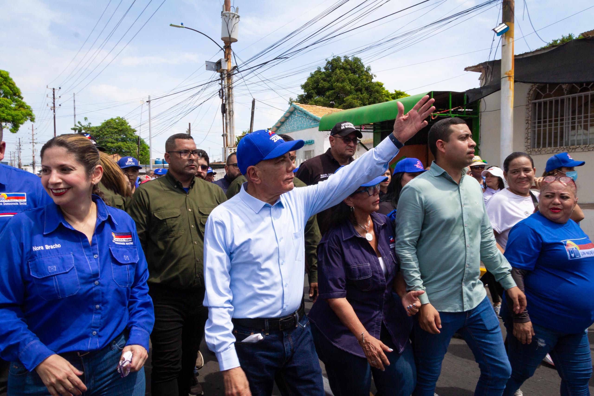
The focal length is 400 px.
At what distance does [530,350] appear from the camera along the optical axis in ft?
9.25

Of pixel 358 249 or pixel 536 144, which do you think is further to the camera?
pixel 536 144

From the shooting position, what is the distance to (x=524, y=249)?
2855mm

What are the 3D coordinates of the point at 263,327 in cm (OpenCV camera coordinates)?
(-17, 66, 205)

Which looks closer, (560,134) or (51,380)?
(51,380)

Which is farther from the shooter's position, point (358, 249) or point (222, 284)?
point (358, 249)

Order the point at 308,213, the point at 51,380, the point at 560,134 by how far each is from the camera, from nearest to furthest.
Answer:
1. the point at 51,380
2. the point at 308,213
3. the point at 560,134

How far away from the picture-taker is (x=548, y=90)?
366 inches

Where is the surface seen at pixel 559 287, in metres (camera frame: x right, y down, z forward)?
(1.79, 0.61, 2.75)

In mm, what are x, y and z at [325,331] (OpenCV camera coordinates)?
(175, 824, 2486)

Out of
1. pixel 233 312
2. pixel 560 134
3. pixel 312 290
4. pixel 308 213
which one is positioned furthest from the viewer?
pixel 560 134

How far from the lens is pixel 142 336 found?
2035 millimetres

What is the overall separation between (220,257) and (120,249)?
0.52 m

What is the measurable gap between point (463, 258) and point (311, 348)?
1.15 meters

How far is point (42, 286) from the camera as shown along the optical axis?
178cm

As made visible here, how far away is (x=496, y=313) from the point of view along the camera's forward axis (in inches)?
195

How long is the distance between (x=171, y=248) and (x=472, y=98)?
29.0 ft

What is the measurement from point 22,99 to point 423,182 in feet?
96.7

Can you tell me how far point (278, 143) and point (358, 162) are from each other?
19.5 inches

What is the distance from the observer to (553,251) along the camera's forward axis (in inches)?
109

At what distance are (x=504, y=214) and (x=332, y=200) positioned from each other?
2342mm

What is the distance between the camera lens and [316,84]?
28.6 metres

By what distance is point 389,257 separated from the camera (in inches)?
102
